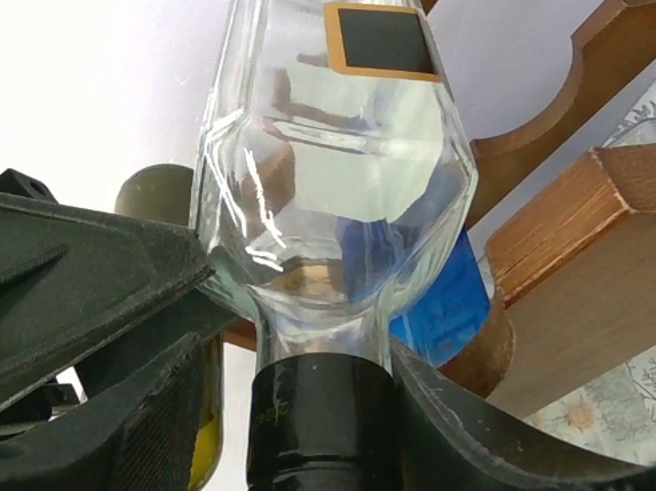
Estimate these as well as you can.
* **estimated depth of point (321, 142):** 5.4 inches
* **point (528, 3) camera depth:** 18.3 inches
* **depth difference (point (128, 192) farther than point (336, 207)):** 9.6 inches
